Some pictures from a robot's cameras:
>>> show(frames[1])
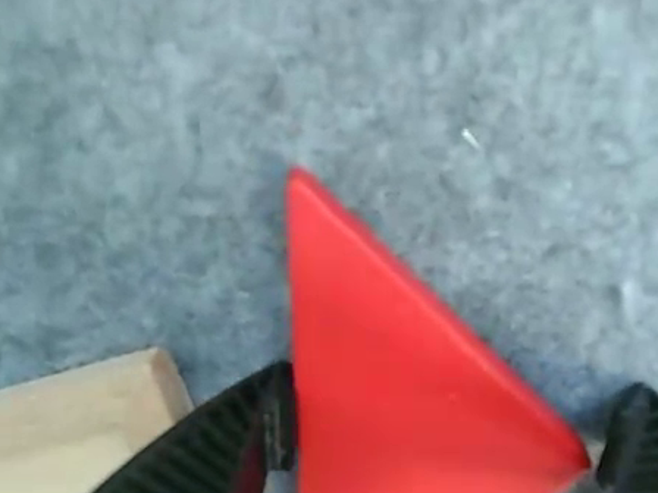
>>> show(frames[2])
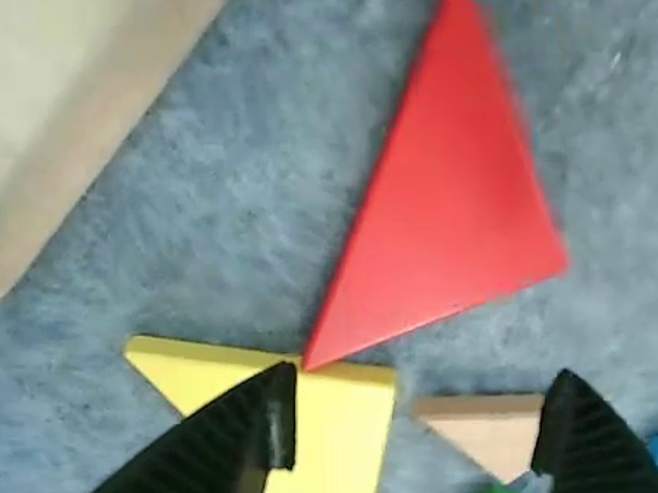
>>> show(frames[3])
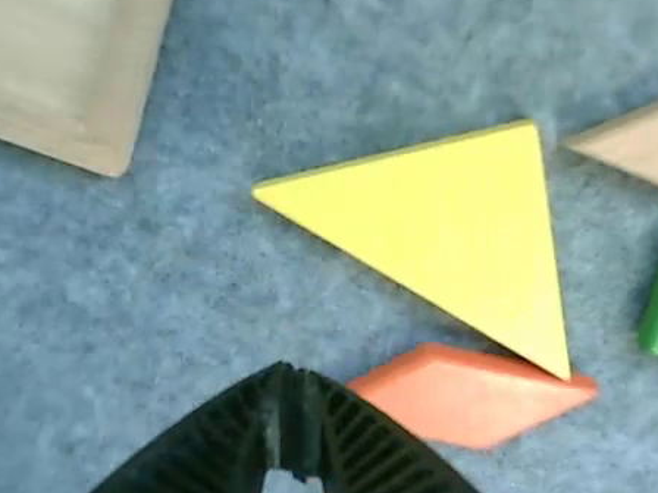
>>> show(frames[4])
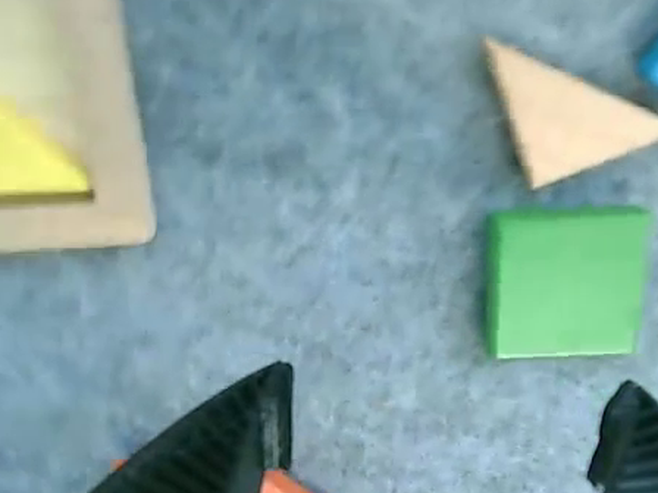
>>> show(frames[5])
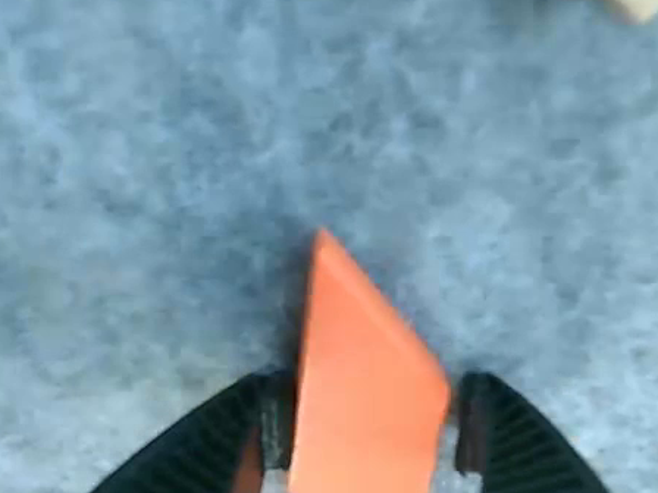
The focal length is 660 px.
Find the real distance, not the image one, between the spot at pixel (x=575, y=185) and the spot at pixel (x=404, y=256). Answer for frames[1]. I get 2.9 centimetres.
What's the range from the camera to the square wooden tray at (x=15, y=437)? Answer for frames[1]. Maybe 12.0 centimetres.
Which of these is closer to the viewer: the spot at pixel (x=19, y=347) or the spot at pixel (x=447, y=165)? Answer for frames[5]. The nearer one is the spot at pixel (x=447, y=165).
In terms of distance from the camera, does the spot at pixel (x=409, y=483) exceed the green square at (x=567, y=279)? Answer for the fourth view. Yes.
